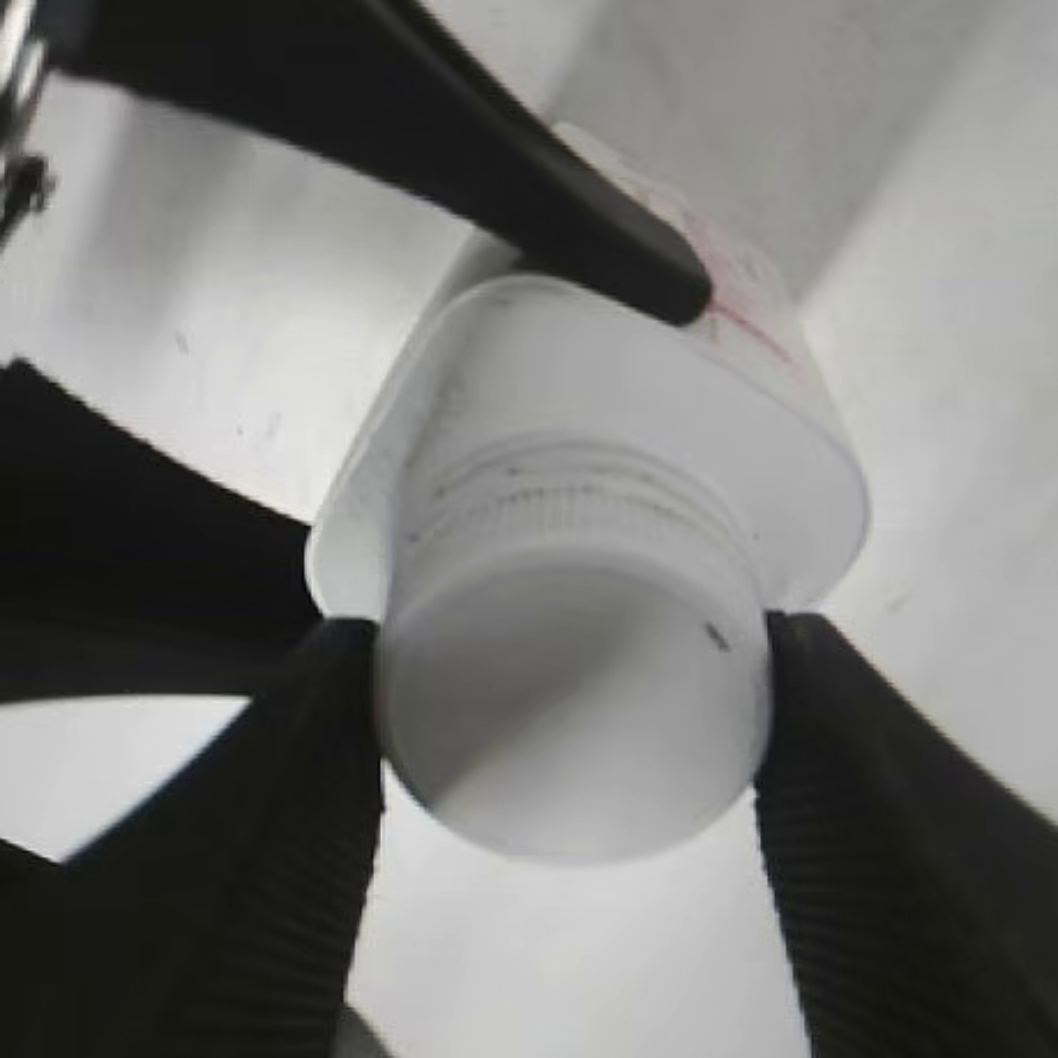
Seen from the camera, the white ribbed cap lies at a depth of four inches.
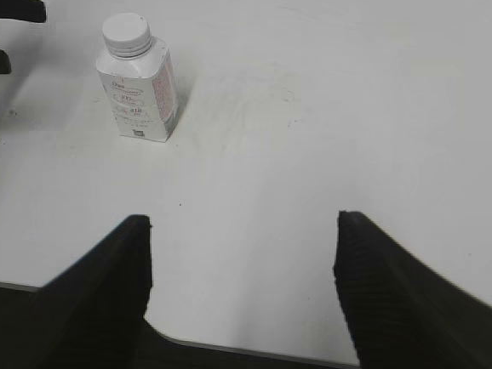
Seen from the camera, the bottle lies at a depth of fourteen inches.
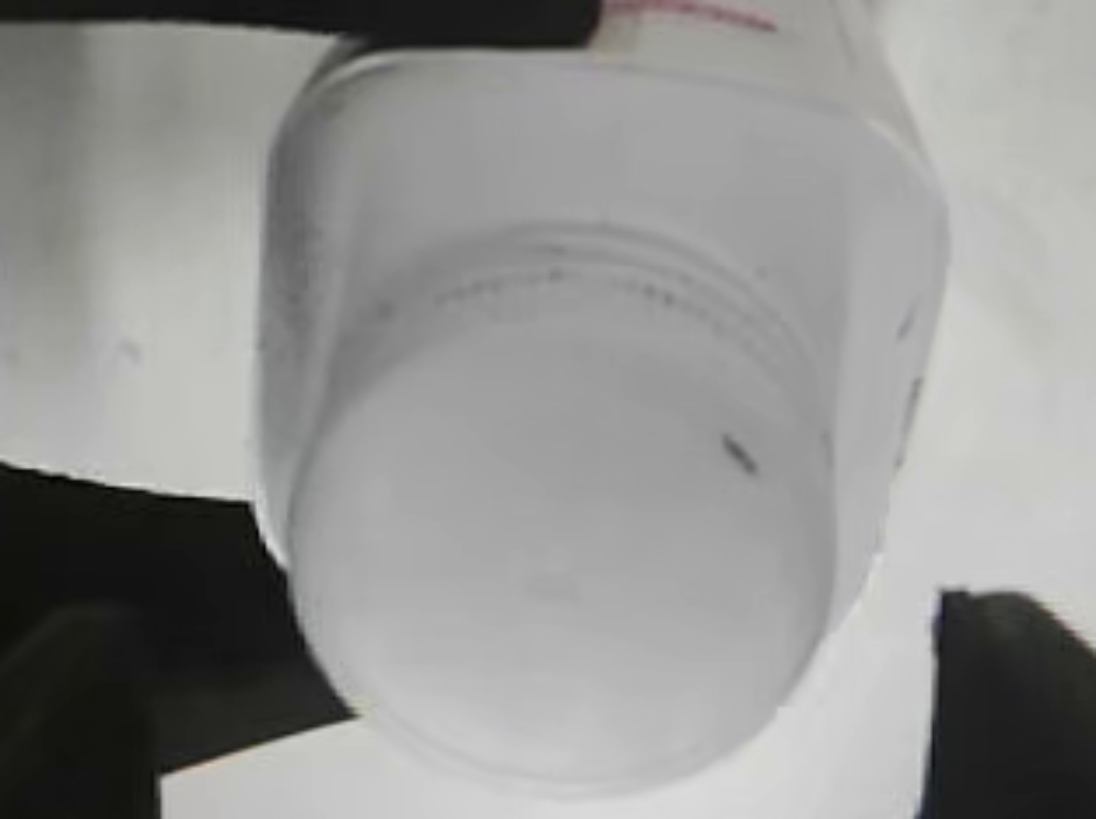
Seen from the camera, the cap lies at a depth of five inches.
